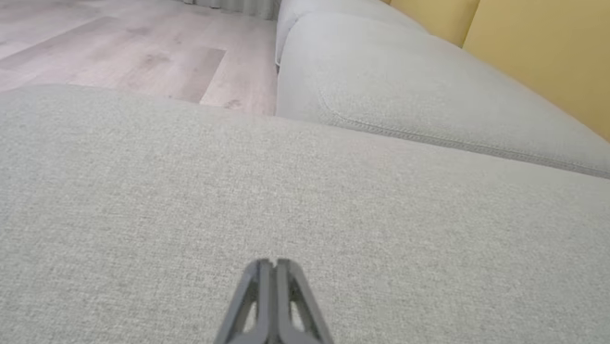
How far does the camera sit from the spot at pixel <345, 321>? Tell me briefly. Close to 21.6 centimeters.
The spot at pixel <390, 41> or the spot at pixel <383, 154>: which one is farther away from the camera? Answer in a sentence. The spot at pixel <390, 41> lies farther out.
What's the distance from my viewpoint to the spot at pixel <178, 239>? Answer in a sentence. That's 24.5 centimeters.
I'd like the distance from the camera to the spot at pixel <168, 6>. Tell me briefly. Depth: 326.7 centimeters.
